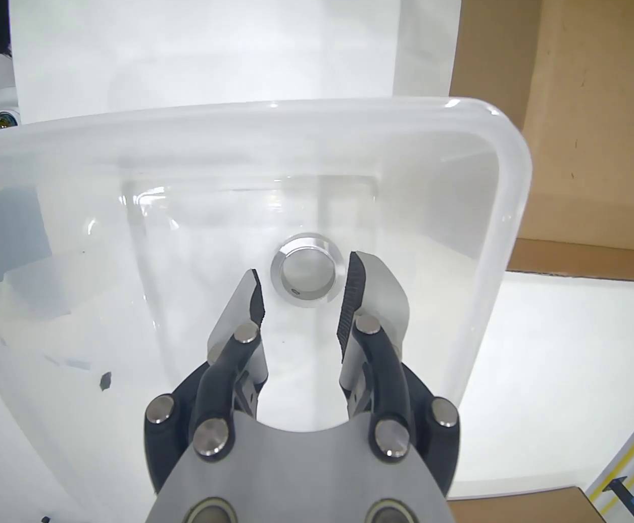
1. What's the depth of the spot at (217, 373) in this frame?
Around 7.0 cm.
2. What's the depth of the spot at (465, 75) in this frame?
Around 11.1 cm.
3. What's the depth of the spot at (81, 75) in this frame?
Around 12.9 cm.
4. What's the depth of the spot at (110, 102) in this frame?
Around 13.6 cm.
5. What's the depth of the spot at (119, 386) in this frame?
Around 20.6 cm.
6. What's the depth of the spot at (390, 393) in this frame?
Around 6.4 cm.
